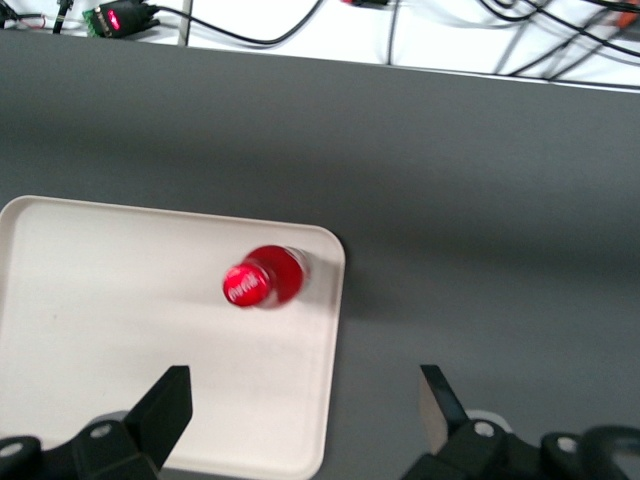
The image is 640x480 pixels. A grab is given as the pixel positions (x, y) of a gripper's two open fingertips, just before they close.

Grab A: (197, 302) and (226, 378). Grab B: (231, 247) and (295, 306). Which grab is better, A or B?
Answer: B

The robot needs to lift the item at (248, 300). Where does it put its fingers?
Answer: [[251, 241], [282, 318]]

